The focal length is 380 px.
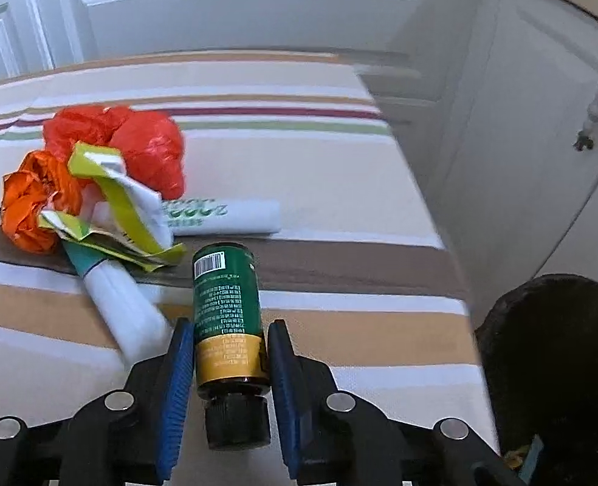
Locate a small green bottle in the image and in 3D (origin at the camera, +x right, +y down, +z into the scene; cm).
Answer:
[228, 309], at (-2.2, 2.1, 11.5)

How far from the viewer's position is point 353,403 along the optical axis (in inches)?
3.15

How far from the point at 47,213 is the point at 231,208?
0.263 ft

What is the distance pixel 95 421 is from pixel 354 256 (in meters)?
0.13

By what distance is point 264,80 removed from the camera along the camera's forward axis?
28.4 centimetres

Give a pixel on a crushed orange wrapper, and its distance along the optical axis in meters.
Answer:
(34,206), 0.134 meters

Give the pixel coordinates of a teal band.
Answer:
[85, 258]

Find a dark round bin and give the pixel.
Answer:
(578,412)

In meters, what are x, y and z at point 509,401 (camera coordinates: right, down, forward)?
(0.229, 0.162, 0.325)

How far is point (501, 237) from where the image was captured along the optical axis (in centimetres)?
60.9

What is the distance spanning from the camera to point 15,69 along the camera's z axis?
20.13 inches

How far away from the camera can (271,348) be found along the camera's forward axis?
0.11 meters

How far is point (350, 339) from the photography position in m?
0.14

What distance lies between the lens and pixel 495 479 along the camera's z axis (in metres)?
0.06

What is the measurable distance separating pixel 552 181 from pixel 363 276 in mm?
476

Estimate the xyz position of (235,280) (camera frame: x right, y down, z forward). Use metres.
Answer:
(-0.021, 0.012, 0.121)

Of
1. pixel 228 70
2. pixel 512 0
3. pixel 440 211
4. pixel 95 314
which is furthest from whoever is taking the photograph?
pixel 440 211

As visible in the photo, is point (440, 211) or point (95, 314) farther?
point (440, 211)

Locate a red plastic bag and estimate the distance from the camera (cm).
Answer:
(140, 139), 15.6 cm

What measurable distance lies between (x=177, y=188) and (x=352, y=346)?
4.25 inches

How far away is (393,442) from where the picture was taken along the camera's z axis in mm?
68

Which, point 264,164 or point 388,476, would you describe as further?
point 264,164
